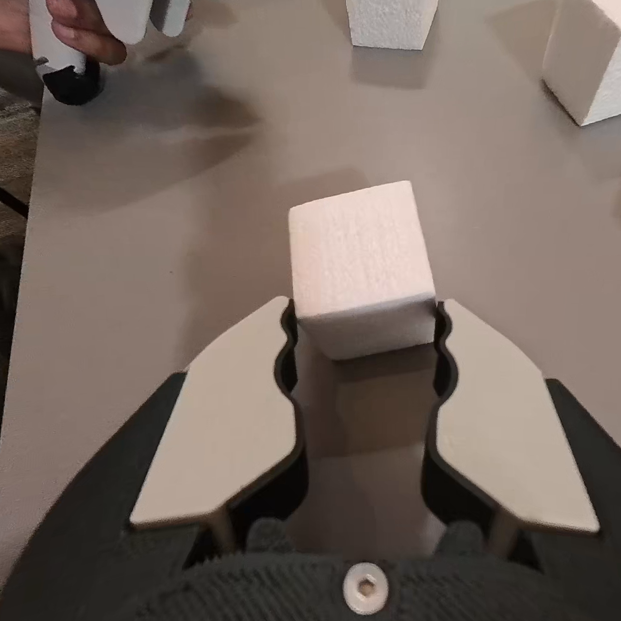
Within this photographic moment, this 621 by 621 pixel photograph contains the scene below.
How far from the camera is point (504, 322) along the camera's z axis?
0.16 meters

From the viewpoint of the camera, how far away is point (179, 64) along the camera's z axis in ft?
0.99

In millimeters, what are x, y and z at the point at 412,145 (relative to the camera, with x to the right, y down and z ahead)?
(61, -95, 217)

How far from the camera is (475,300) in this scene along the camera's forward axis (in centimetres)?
16.8

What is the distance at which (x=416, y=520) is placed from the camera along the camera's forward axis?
0.14 metres

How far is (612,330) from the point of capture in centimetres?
14.5

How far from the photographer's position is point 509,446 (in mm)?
69

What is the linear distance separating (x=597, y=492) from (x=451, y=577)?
3.4 centimetres

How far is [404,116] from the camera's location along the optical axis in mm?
228

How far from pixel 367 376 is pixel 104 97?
0.28m

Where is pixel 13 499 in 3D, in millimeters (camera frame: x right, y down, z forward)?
(-125, 82, 186)

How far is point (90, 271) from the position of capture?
235 millimetres

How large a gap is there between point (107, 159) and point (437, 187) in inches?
8.33

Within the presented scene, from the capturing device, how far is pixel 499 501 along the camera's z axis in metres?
0.06

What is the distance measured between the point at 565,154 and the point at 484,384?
17.3 cm

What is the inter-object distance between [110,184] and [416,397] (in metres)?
0.23

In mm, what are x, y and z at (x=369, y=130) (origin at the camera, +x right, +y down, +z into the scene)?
(39, -107, 230)

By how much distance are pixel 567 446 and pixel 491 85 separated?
0.760 feet
